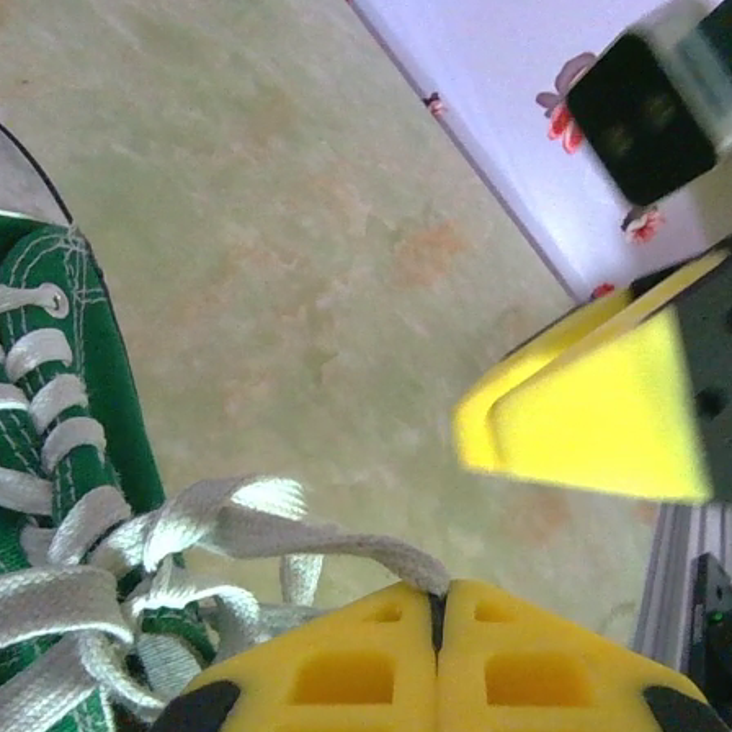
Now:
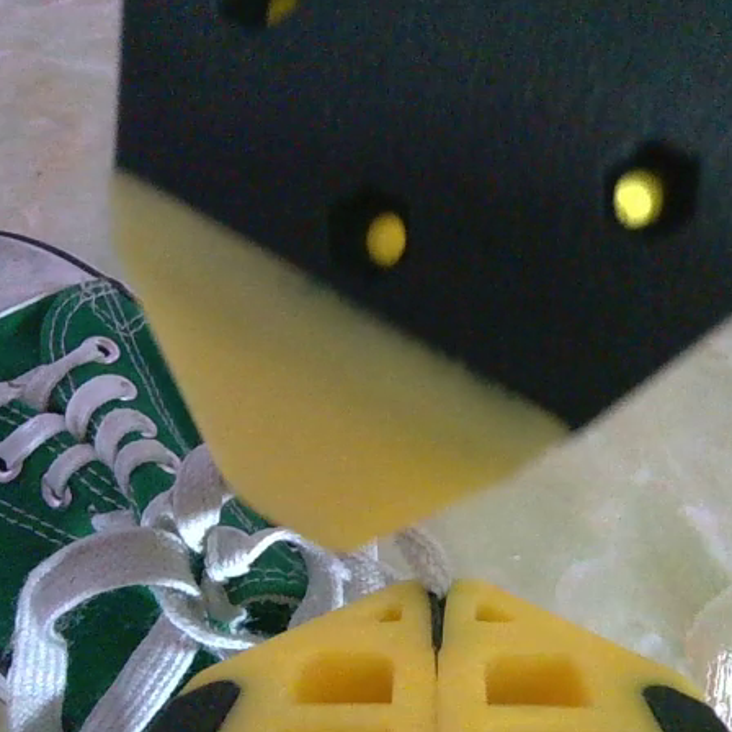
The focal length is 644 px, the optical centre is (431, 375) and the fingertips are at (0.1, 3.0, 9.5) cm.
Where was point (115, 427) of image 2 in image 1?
[66, 394]
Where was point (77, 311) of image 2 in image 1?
[51, 252]
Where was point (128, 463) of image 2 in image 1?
[68, 440]
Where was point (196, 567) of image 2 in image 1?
[125, 589]
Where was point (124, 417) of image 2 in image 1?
[76, 387]
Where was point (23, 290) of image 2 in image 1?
[10, 199]
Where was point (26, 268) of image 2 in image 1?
[20, 181]
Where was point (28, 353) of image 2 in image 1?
out of view
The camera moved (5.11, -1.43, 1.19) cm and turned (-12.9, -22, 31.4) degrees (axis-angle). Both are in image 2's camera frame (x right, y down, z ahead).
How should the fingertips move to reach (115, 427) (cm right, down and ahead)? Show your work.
Same point in image 1: (66, 394)
Lens distortion: small
Without the rotation = (66, 394) rotated by (12.9, 22, -31.4) degrees = (355, 363)
Parallax in x = 355 − 115 = 240 px
Pixels from centre = 355 − 431 = -76 px
Depth = (focal length × move right − pixels from centre × move ahead) ÷ parallax = (644 × 5.11 − (-76) × 1.19) ÷ 240 = (3290.84 − (-90.44)) ÷ 240 = 3381.28 ÷ 240 = 14.1 cm
Right of the camera = (x − centre x) × depth ÷ focal length = (115 − 431) × 14.1 ÷ 644 = -6.9 cm
Down from the camera = (y − centre y) × depth ÷ focal length = (427 − 375) × 14.1 ÷ 644 = 1.1 cm
Offset = (right, down, depth) − fingertips = (-6.9, 1.1, 14.1) − (0.1, 3.0, 9.5) = (-7.0, -1.9, 4.6) cm
Would closing now pinch that exact spot? no
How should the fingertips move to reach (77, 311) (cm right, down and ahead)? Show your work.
Same point in image 1: (51, 252)
Lens distortion: small
Without the rotation = (51, 252) rotated by (12.9, 22, -31.4) degrees = (275, 264)
Parallax in x = 275 − 77 = 198 px
Pixels from centre = 275 − 431 = -156 px
Depth = (focal length × move right − pixels from centre × move ahead) ÷ parallax = (644 × 5.11 − (-156) × 1.19) ÷ 198 = (3290.84 − (-185.64)) ÷ 198 = 3476.48 ÷ 198 = 17.6 cm
Right of the camera = (x − centre x) × depth ÷ focal length = (77 − 431) × 17.6 ÷ 644 = -9.7 cm
Down from the camera = (y − centre y) × depth ÷ focal length = (311 − 375) × 17.6 ÷ 644 = -1.7 cm
Offset = (right, down, depth) − fingertips = (-9.7, -1.7, 17.6) − (0.1, 3.0, 9.5) = (-9.8, -4.7, 8.1) cm
Would closing now pinch that exact spot? no
